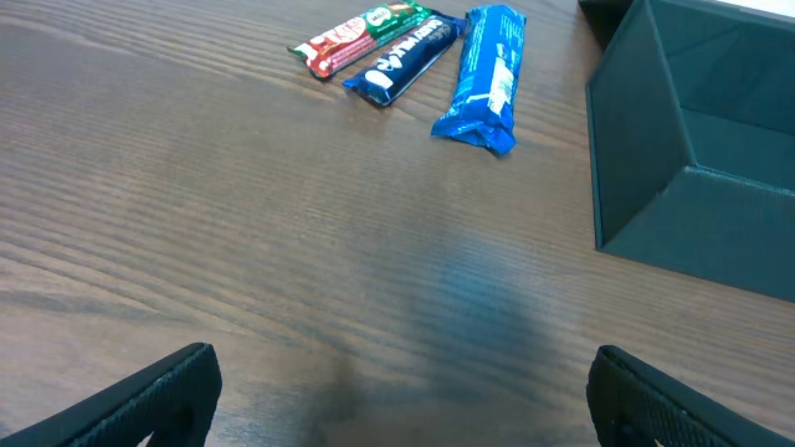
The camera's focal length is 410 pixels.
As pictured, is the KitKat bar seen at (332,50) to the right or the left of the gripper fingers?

left

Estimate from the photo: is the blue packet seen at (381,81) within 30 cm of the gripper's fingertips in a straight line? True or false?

true

